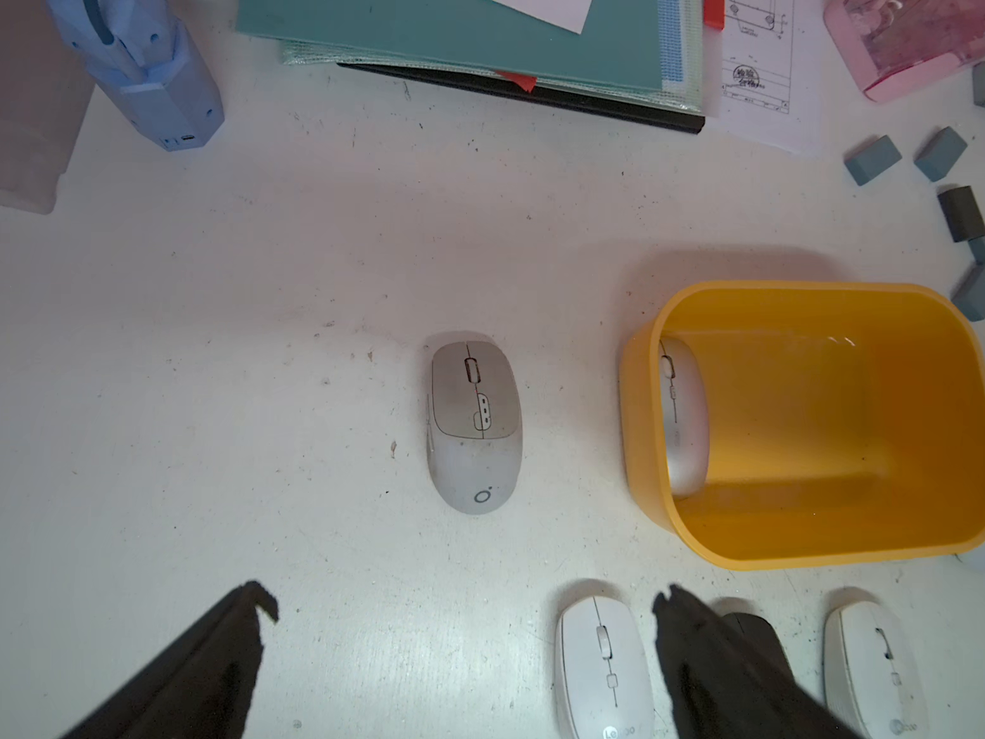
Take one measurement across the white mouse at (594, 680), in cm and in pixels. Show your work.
True span ≈ 6.5 cm
Endpoints: (555, 686), (648, 673)
Apparent span = √((648 - 555)² + (686 - 673)²) = 94 px
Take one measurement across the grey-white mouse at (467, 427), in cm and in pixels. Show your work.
True span ≈ 6.0 cm
Endpoints: (428, 427), (521, 427)
Apparent span = 521 - 428 = 93 px
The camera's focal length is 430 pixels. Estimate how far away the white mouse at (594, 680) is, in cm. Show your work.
Distance = focal length × true span / apparent span = 430 × 6.5 / 94 = 29.7 cm
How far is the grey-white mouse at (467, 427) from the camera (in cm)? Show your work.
Distance = focal length × true span / apparent span = 430 × 6.0 / 93 = 27.7 cm
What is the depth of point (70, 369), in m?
0.276
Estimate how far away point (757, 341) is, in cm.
33.9
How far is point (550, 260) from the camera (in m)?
0.328
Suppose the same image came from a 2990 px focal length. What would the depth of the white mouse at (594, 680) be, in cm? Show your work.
Distance = focal length × true span / apparent span = 2990 × 6.5 / 94 = 206.8 cm
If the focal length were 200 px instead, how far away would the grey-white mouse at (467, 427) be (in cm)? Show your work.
Distance = focal length × true span / apparent span = 200 × 6.0 / 93 = 12.9 cm
